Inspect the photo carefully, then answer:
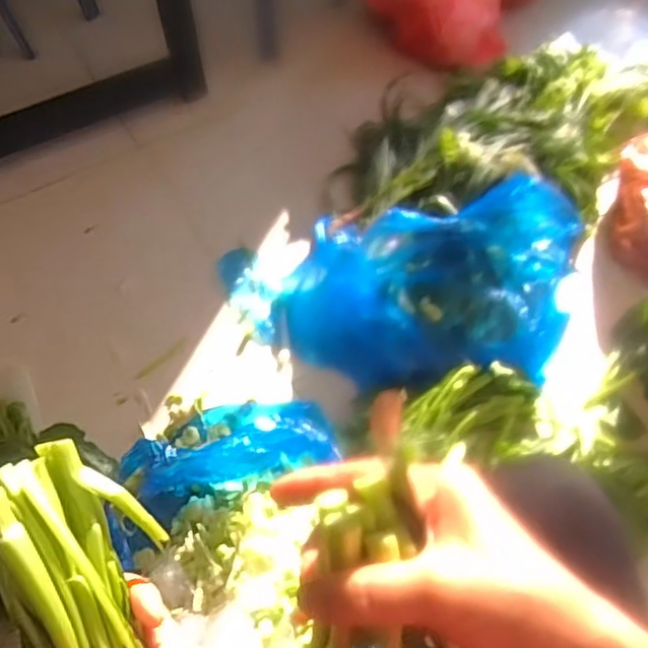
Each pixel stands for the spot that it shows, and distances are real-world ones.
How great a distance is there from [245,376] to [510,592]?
765 mm

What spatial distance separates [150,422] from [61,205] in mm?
466

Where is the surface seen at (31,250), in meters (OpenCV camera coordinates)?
(-0.492, -0.124, 1.124)

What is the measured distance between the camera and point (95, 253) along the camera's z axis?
1123 mm

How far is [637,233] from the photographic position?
106.1 cm

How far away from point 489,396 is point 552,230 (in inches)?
10.49

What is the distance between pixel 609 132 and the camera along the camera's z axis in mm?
1158

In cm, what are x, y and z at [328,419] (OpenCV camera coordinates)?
(0.7, 13.7, 94.9)

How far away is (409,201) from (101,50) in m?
0.785

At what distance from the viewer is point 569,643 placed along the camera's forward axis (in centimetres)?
26.6

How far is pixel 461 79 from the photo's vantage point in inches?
50.58

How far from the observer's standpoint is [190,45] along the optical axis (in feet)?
4.144

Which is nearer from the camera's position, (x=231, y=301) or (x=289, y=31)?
(x=231, y=301)

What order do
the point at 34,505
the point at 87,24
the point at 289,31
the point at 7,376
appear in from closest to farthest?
1. the point at 34,505
2. the point at 7,376
3. the point at 289,31
4. the point at 87,24

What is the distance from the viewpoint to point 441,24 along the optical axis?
1.244 metres

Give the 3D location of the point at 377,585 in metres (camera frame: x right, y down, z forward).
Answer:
(0.021, 0.104, 0.262)

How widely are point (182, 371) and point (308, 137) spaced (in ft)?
1.673

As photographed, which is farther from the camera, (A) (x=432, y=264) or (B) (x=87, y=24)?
(B) (x=87, y=24)

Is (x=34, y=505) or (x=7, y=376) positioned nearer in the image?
(x=34, y=505)

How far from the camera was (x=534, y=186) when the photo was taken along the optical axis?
3.205 ft

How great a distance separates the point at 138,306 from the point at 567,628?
895 millimetres

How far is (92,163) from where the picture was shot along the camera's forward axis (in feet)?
4.036

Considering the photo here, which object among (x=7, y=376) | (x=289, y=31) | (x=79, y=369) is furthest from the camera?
(x=289, y=31)
